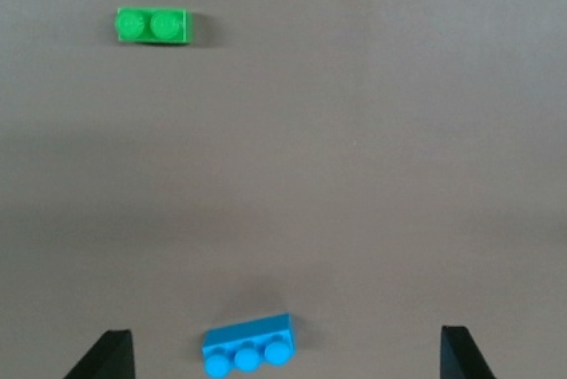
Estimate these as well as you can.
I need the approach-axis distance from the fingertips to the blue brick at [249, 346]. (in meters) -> about 0.367 meters
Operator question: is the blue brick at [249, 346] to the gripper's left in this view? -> yes
